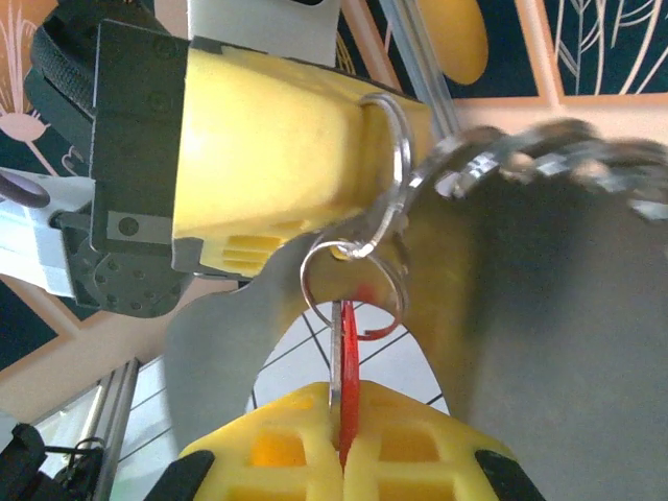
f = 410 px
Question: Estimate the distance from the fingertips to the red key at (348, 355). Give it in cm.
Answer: 2.9

